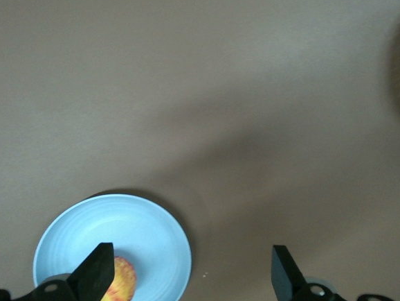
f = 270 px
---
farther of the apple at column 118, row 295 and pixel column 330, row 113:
pixel column 330, row 113
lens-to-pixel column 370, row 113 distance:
422 millimetres
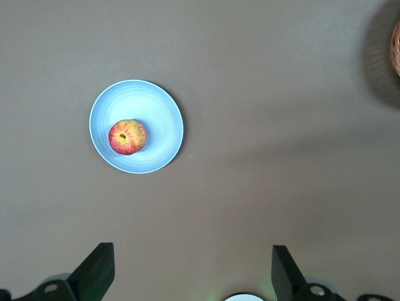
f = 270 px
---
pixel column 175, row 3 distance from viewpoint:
542 millimetres
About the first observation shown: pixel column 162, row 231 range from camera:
376 millimetres
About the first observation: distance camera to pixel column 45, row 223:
360 millimetres
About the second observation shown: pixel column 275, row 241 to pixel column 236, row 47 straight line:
455 millimetres
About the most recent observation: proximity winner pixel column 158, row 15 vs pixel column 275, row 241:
pixel column 158, row 15
